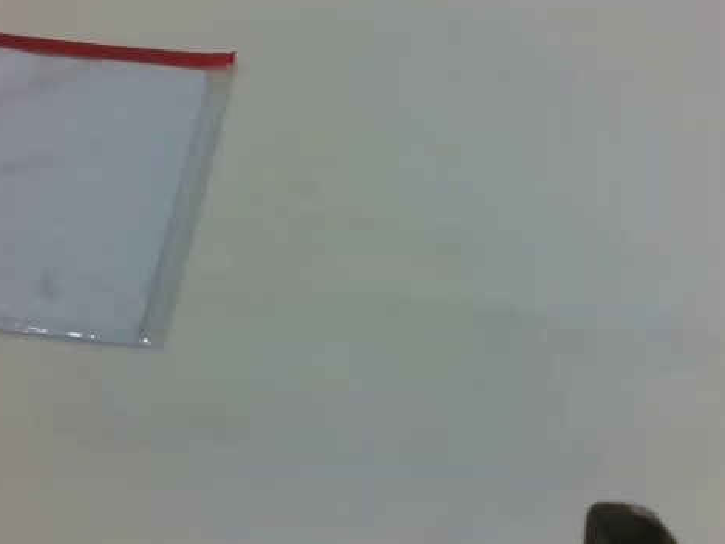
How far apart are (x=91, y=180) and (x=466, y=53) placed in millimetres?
267

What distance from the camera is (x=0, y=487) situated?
1.580 ft

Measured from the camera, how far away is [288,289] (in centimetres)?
55.1

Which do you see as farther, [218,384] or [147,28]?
[147,28]

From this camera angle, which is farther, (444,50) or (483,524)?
(444,50)

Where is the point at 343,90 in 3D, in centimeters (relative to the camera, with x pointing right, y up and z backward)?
(-1.3, 12.2, -63.8)

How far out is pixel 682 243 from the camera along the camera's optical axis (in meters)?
0.58

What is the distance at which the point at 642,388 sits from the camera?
524 millimetres

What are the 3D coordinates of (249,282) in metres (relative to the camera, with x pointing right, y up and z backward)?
(-0.067, -0.006, -0.553)

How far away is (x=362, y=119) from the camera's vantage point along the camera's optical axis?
2.047 feet

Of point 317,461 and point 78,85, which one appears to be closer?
point 317,461

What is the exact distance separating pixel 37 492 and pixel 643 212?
38.9 cm

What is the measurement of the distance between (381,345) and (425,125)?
167 millimetres

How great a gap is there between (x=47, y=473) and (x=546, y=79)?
1.333 feet

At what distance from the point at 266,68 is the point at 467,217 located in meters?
0.18

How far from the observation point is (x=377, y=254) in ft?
1.86

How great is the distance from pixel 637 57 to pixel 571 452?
301mm

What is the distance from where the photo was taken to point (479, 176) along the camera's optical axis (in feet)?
1.97

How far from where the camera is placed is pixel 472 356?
1.745 ft

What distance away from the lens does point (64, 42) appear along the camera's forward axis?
0.65 metres

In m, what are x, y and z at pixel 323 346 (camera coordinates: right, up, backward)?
(-0.022, -0.043, -0.531)
